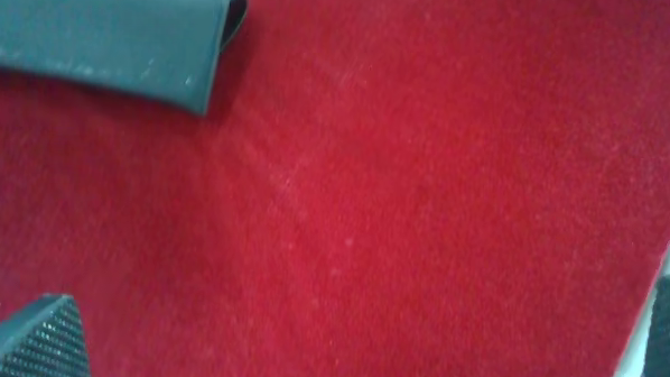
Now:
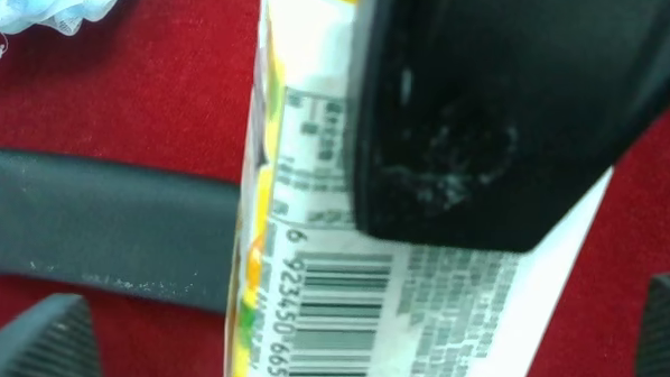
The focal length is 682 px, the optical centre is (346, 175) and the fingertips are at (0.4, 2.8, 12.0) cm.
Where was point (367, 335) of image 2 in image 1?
out of view
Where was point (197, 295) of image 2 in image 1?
[152, 82]
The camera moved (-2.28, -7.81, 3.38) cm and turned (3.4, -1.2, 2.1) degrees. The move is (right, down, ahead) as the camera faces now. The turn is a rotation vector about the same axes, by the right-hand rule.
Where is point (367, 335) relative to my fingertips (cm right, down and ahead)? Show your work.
In image 1: out of view, so can't triangulate
Estimated depth: about 11.7 cm
Right of the camera = (x - centre x) * depth / focal length = (367 - 346) * 11.7 / 682 = 0.4 cm
Down from the camera = (y - centre y) * depth / focal length = (335 - 175) * 11.7 / 682 = 2.7 cm
Offset = (right, down, depth) - fingertips = (0.4, 2.7, 11.7) - (0.4, 2.8, 12.0) = (0.0, -0.1, -0.3) cm
Between the fingers? yes
